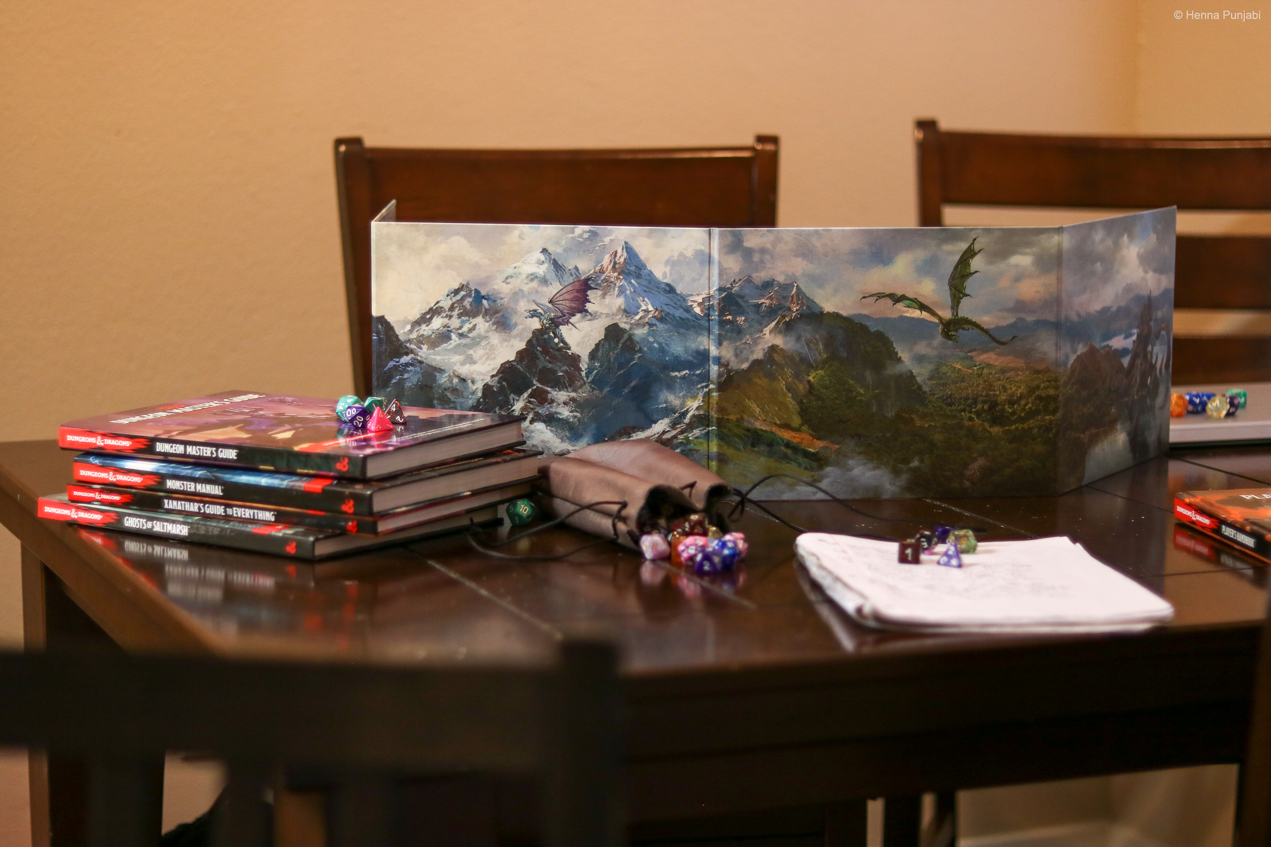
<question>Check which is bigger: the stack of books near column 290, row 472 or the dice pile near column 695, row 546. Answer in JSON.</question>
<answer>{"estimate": "stack of books"}</answer>
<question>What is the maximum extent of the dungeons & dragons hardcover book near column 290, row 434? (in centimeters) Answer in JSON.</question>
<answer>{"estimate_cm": 33.1}</answer>
